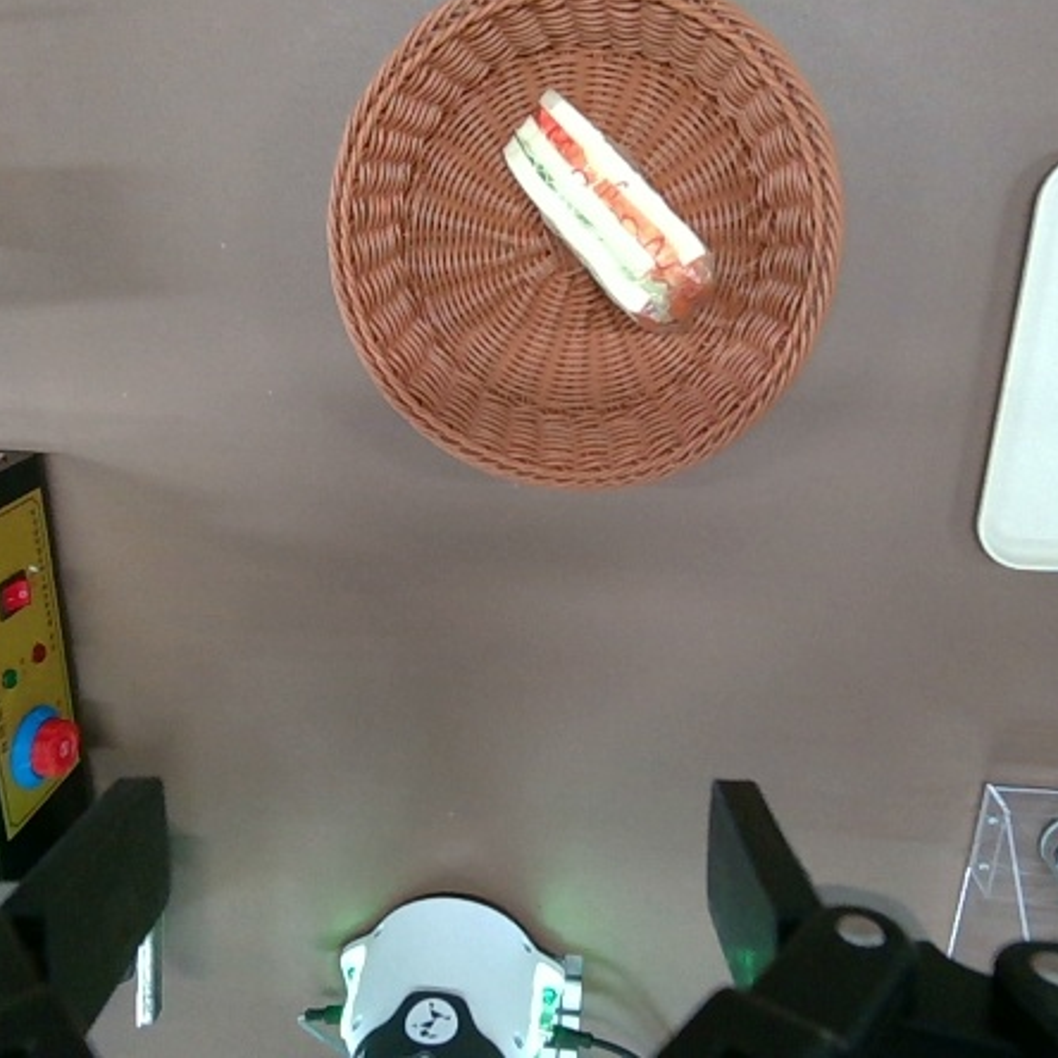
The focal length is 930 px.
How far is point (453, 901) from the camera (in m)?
0.728
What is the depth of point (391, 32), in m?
0.548
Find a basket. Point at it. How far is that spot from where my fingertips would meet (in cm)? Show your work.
Where the fingertips would meet: at (445, 794), depth ≈ 16.3 cm
Basket: at (484, 330), depth ≈ 59.0 cm
Ahead = object depth - fingertip depth = 59.0 - 16.3 = 42.7 cm
Right of the fingertips ≈ -0.7 cm
Down from the fingertips ≈ -16.0 cm
Total distance = √(ahead² + right² + down²) = √(42.7² + (-0.7)² + (-16.0)²) = 45.6 cm
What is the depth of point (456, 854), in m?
0.743
